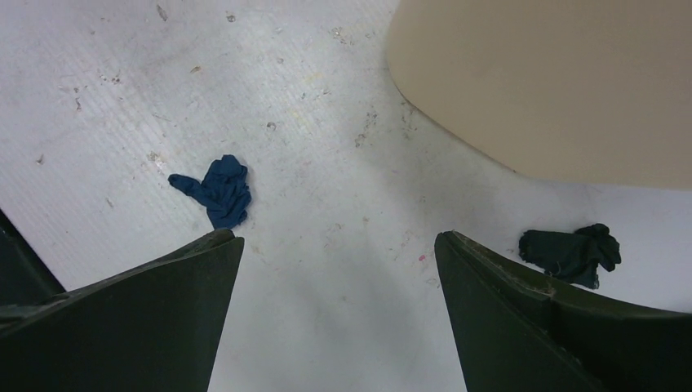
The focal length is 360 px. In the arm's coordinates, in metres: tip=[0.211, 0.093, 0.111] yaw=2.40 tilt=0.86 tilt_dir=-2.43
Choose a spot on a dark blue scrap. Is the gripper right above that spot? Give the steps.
Dark blue scrap: pixel (222, 192)
Going straight down, the gripper lands at: (317, 217)
Error right in the picture ≈ -0.064 m
Error up in the picture ≈ 0.018 m
Picture right, in the arm's axes = (cos(yaw), sin(yaw)) = (cos(2.40), sin(2.40)) = (-0.737, 0.675)
Picture up, in the arm's axes = (-sin(yaw), cos(yaw)) = (-0.675, -0.737)
Move = error right · picture right + error up · picture up = -0.064 · (-0.737, 0.675) + 0.018 · (-0.675, -0.737) = (0.035, -0.056) m
Goal = tip + move = (0.211, 0.093) + (0.035, -0.056) = (0.246, 0.037) m
Length of the move = √(0.035² + (-0.056)²) = 0.066 m
Lined up (within 0.02 m)? 0.066 ≥ 0.02, so no
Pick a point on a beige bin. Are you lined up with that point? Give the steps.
Beige bin: pixel (551, 79)
Going straight down, the gripper lands at: (317, 217)
Error right in the picture ≈ 0.085 m
Error up in the picture ≈ 0.064 m
Picture right, in the arm's axes = (cos(yaw), sin(yaw)) = (cos(2.40), sin(2.40)) = (-0.737, 0.675)
Picture up, in the arm's axes = (-sin(yaw), cos(yaw)) = (-0.675, -0.737)
Move = error right · picture right + error up · picture up = 0.085 · (-0.737, 0.675) + 0.064 · (-0.675, -0.737) = (-0.106, 0.010) m
Goal = tip + move = (0.211, 0.093) + (-0.106, 0.010) = (0.105, 0.103) m
Length of the move = √((-0.106)² + 0.010²) = 0.106 m
Lined up (within 0.02 m)? 0.106 ≥ 0.02, so no
